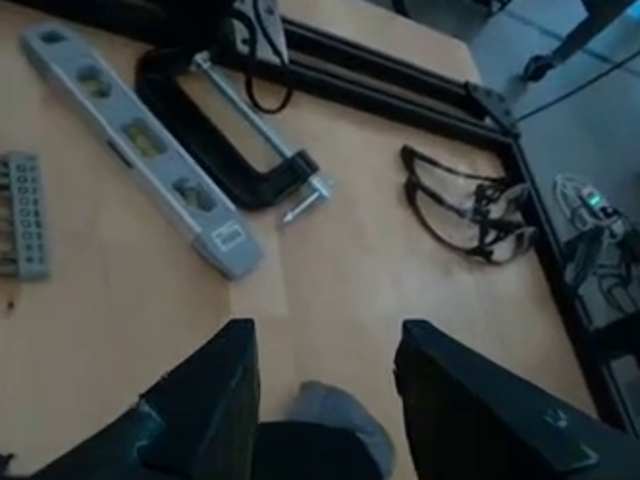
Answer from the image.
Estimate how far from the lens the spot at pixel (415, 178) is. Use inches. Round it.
23 inches

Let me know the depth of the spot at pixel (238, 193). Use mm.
454 millimetres

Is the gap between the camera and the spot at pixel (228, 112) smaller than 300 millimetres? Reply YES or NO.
NO

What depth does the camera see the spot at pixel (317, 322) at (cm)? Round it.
44 centimetres

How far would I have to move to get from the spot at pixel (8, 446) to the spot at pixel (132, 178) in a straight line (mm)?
191 millimetres

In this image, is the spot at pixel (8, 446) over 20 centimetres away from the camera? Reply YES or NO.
YES

